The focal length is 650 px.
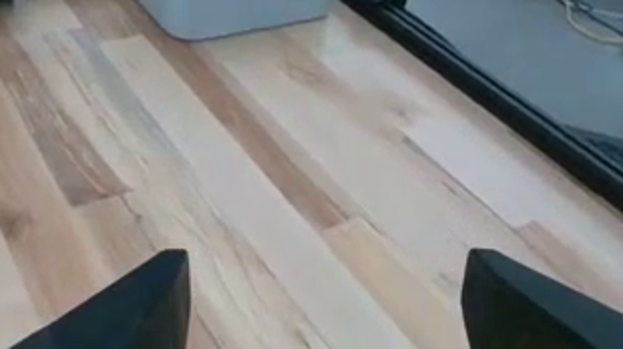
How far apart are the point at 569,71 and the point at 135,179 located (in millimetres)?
2381

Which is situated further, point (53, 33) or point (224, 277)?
point (53, 33)

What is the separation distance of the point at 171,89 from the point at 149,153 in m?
0.083

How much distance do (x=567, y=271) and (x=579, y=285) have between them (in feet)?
0.040

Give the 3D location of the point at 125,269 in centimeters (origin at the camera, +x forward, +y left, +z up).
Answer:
(37.5, 10.9, -5.5)

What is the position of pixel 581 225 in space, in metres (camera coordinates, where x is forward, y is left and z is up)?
(0.481, -0.193, -0.037)

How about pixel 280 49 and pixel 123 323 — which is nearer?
pixel 123 323

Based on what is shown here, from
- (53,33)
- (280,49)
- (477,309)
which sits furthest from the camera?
(280,49)

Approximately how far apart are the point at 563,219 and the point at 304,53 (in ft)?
0.872

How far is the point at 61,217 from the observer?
39.5 centimetres

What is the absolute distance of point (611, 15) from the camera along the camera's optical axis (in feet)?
9.957

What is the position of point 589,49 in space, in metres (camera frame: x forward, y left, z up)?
(2.703, -1.119, 0.509)

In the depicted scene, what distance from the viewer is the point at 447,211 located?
0.467m

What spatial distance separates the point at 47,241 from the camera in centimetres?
38.0

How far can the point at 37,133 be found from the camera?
45.2 centimetres

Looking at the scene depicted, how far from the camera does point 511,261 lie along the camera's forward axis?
0.103m

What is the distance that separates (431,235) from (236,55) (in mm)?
248

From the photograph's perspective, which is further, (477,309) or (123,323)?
(477,309)

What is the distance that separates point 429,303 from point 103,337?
1.129 ft

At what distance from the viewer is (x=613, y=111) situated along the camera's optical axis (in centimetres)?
234.3

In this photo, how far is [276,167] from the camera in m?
0.470

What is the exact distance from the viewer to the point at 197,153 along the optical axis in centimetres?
46.6

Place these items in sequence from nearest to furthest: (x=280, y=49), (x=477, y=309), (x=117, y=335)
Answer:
1. (x=117, y=335)
2. (x=477, y=309)
3. (x=280, y=49)
